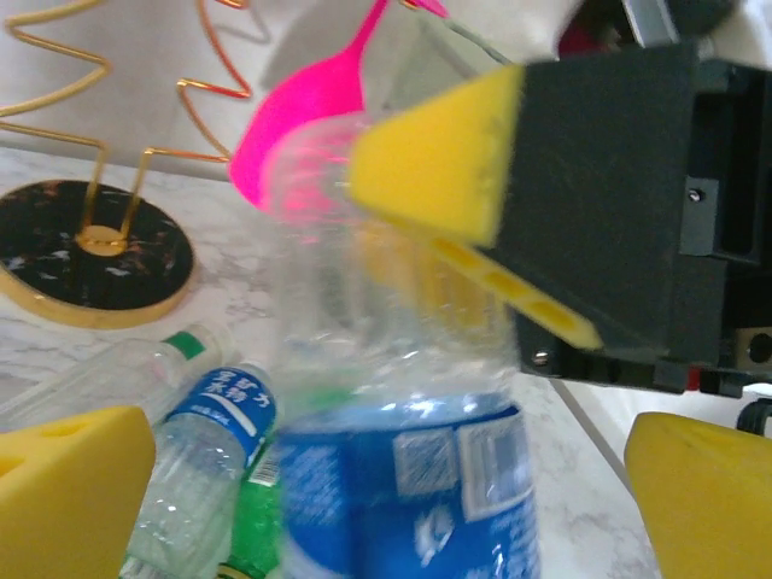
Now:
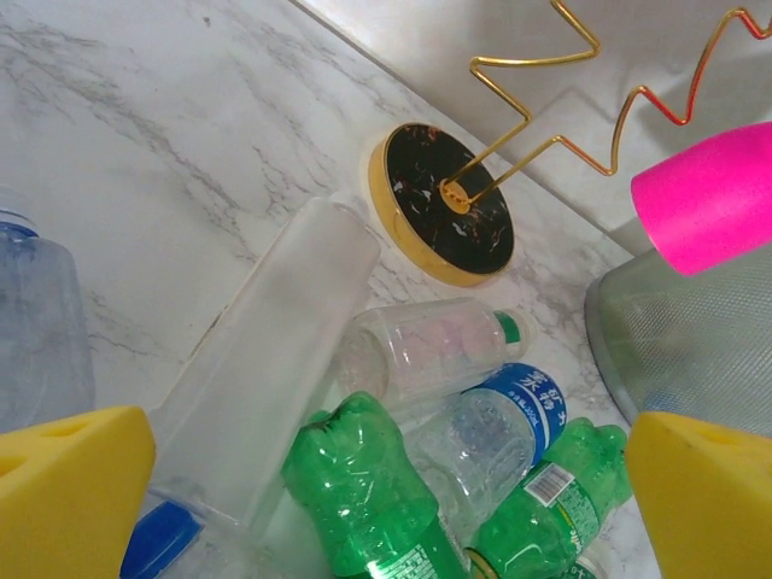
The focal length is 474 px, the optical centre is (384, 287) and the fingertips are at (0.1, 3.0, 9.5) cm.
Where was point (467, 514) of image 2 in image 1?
[176, 556]
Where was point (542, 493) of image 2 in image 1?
[265, 476]
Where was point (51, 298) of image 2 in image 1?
out of view
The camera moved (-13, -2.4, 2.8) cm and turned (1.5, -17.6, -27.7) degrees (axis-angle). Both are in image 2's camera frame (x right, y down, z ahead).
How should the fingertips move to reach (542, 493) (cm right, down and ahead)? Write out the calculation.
Same point in image 1: (265, 476)
Lens distortion: small
Corrected for the turn = (265, 476) rotated by (-1.5, 17.6, 27.7) degrees = (334, 439)
Parallax in x = 334 − 542 = -208 px
Pixels from centre = 334 − 384 = -50 px
Depth = (focal length × move right − pixels from centre × move ahead) ÷ parallax = (474 × (-13) − (-50) × 2.8) ÷ (-208) = (-6162 − (-140)) ÷ (-208) = -6022 ÷ (-208) = 29.0 cm
Right of the camera ≈ 9.7 cm
Down from the camera ≈ 12.7 cm
From the fingertips = (right, down, depth) − fingertips = (9.7, 12.7, 29.0) − (0.1, 3.0, 9.5) = (9.6, 9.7, 19.5) cm
Between the fingers? no
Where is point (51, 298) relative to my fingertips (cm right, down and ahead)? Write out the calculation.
Same point in image 1: out of view, so can't triangulate
Estimated depth ≈ 21.1 cm
Right of the camera ≈ -15.0 cm
Down from the camera ≈ 0.5 cm
From the fingertips = (right, down, depth) − fingertips = (-15.0, 0.5, 21.1) − (0.1, 3.0, 9.5) = (-15.1, -2.5, 11.6) cm
Between the fingers? no
